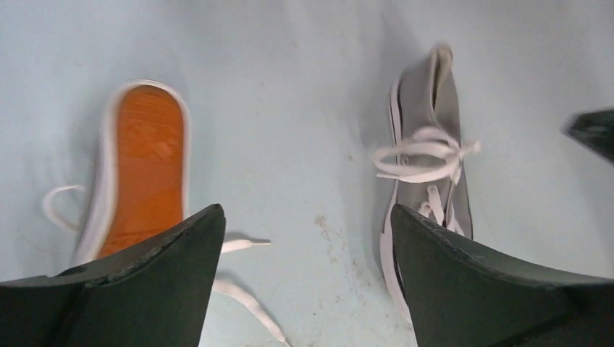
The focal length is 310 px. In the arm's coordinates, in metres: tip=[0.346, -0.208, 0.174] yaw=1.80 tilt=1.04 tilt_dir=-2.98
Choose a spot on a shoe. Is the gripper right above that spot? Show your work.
Shoe: pixel (427, 151)
Where the gripper would land: (287, 217)
Offset right in the picture ≈ 0.114 m
Offset up in the picture ≈ 0.054 m
Picture right, in the arm's axes = (cos(yaw), sin(yaw)) = (cos(1.80), sin(1.80)) = (-0.227, 0.974)
Picture up, in the arm's axes = (-sin(yaw), cos(yaw)) = (-0.974, -0.227)
Move = offset right * picture right + offset up * picture up = 0.114 * (-0.227, 0.974) + 0.054 * (-0.974, -0.227) = (-0.078, 0.099) m
Target = tip + move = (0.346, -0.208) + (-0.078, 0.099) = (0.268, -0.109) m
Distance to move = sqrt((-0.078)^2 + 0.099^2) = 0.126 m
Lined up (within 0.02 m)? 0.126 >= 0.02, so no
